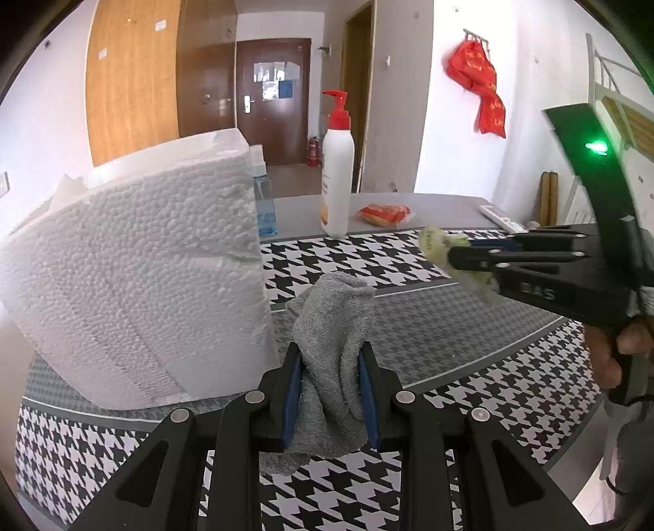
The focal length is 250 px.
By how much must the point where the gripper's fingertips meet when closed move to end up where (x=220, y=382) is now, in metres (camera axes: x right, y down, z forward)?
(-0.071, 0.030, 0.014)

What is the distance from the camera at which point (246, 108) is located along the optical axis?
2.736m

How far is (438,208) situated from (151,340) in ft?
1.657

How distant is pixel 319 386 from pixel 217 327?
0.057m

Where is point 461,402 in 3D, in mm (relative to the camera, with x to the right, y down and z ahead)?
(106, 95, 165)

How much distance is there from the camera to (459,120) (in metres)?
1.063

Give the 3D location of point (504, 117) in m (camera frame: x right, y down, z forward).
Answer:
(1.043, -0.995, 0.971)

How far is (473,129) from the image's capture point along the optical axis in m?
1.107

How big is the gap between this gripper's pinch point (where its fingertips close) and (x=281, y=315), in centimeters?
11.3

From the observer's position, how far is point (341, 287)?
0.113 metres

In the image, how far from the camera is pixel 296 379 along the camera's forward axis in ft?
0.295

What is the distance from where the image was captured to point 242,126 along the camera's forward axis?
2881 mm

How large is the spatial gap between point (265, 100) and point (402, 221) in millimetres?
3543

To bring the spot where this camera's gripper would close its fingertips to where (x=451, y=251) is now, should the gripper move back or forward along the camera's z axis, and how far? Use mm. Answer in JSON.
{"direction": "forward", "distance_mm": 52}

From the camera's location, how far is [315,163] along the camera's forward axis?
331.7 cm

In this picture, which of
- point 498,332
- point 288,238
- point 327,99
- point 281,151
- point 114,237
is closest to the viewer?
point 114,237

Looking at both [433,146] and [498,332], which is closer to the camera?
[498,332]

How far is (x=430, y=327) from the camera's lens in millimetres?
228

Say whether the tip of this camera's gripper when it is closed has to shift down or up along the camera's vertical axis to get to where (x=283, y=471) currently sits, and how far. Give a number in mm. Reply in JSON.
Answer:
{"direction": "down", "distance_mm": 47}

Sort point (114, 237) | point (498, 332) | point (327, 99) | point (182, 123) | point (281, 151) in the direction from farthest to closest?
point (281, 151), point (327, 99), point (182, 123), point (498, 332), point (114, 237)

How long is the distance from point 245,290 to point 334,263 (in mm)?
197

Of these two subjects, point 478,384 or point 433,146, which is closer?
point 478,384

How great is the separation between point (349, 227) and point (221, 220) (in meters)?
0.296

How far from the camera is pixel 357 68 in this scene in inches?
72.68

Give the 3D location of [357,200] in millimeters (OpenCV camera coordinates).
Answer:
(53, -157, 455)

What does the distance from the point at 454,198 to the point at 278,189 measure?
93.47 inches

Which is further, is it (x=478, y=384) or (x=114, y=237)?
(x=478, y=384)
